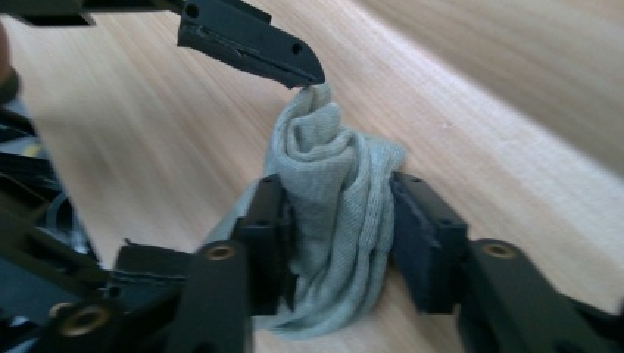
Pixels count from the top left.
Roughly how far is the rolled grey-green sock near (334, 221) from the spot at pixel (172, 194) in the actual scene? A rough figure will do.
9 centimetres

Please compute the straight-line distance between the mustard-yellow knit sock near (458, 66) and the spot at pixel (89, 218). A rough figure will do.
No mustard-yellow knit sock in view, so I can't say.

